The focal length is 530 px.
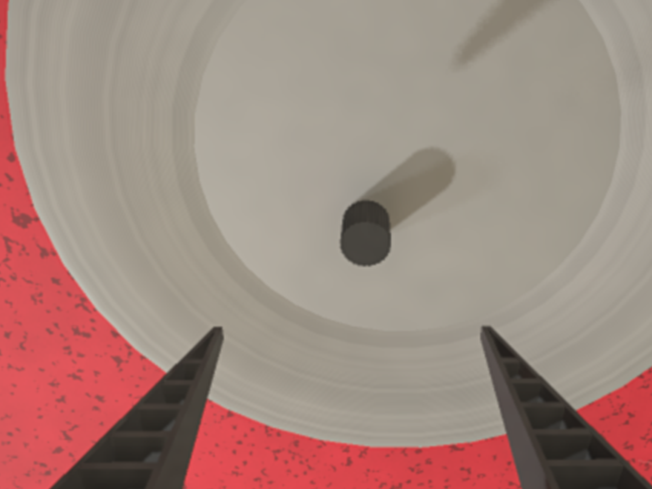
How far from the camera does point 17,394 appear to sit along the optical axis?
261mm

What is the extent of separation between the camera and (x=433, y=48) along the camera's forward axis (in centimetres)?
16.5

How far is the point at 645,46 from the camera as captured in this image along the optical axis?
0.157m

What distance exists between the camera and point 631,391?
23.4cm

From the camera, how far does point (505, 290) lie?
0.208 metres

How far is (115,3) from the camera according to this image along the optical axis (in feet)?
0.522

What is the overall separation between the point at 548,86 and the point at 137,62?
0.432 ft

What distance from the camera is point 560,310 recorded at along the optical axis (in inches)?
8.09

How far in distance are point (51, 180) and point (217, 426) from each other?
14.0 centimetres

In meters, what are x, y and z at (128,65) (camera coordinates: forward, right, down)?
(0.169, -0.062, -0.056)

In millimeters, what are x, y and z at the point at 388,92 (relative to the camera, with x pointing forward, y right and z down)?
(173, 21, -50)

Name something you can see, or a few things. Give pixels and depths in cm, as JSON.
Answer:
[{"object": "plate", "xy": [428, 80], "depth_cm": 17.0}, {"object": "cap", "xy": [365, 233], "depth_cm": 18.0}]

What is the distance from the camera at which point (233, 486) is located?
0.284 metres
